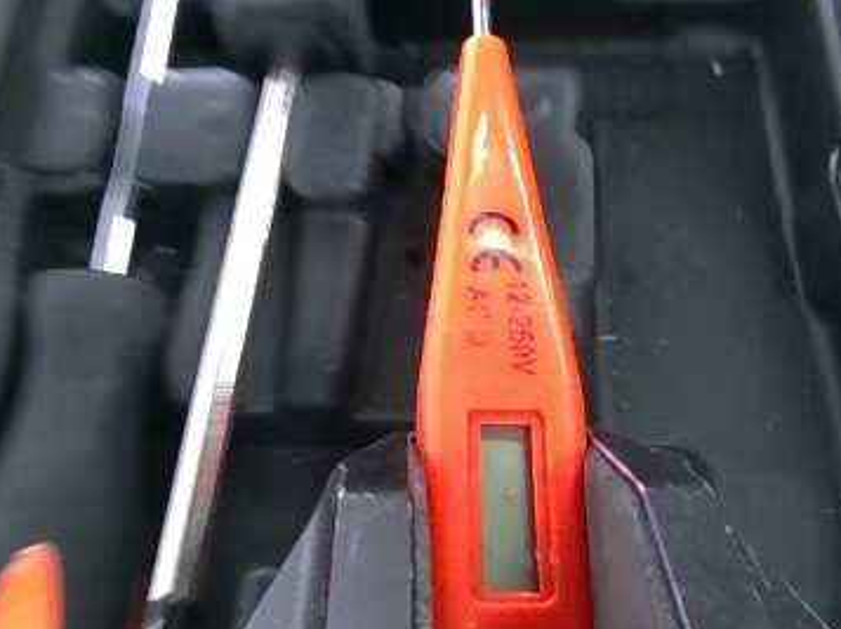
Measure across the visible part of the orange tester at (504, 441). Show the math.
Actual size ≈ 1.7 cm
Opposite edges: (418, 444), (587, 439)
Size in the image = √((587 - 418)² + (444 - 439)²) = 169 px
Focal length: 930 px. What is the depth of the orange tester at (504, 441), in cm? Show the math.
Depth = focal length · actual size / size in the image = 930 · 1.7 / 169 = 9.4 cm
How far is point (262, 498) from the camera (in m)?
0.127
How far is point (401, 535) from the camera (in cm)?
7.4
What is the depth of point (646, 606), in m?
0.069
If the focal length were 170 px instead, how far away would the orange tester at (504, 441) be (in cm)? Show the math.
Depth = focal length · actual size / size in the image = 170 · 1.7 / 169 = 1.7 cm
